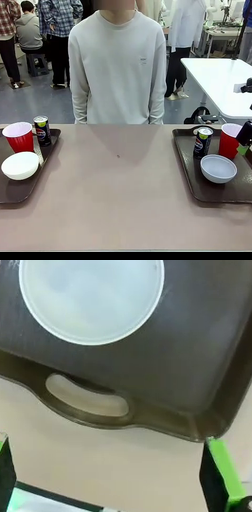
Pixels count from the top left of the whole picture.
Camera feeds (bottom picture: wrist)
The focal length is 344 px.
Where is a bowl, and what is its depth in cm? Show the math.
Position in the image: (91, 272)
Endpoints: (18, 273), (164, 273)
Size in the image = 164 - 18 = 146 px
Physical size ≈ 11.4 cm
Depth = focal length × physical size / size in the image = 344 × 11.4 / 146 = 26.9 cm
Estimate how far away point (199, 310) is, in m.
0.32
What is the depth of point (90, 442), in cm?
35.6
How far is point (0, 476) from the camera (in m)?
0.12
